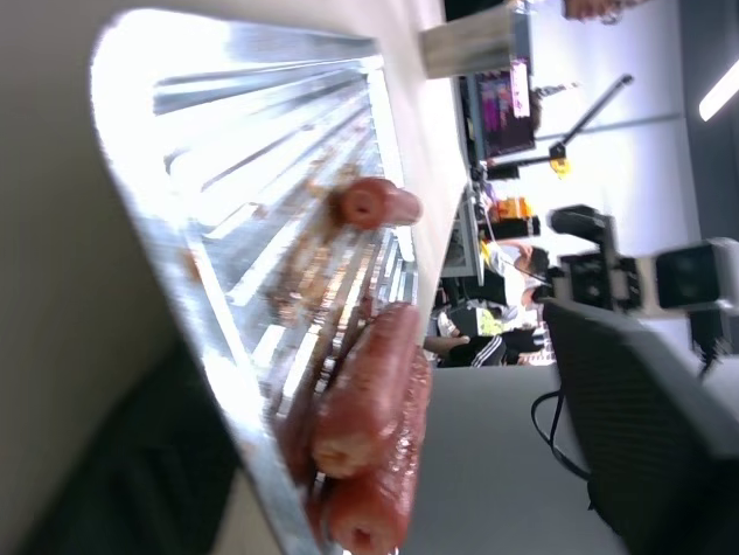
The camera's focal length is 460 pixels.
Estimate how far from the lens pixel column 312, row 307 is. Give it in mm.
124 millimeters
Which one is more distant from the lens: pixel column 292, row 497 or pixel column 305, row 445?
pixel column 305, row 445
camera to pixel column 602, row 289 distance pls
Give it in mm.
333 millimeters
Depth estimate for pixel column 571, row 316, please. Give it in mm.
90 millimeters
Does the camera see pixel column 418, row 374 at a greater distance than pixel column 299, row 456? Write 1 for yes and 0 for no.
1
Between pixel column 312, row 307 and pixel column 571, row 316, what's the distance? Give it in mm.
65 millimeters
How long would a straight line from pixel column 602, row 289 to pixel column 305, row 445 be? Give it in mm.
298 millimeters
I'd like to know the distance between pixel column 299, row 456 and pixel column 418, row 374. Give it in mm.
57 millimeters
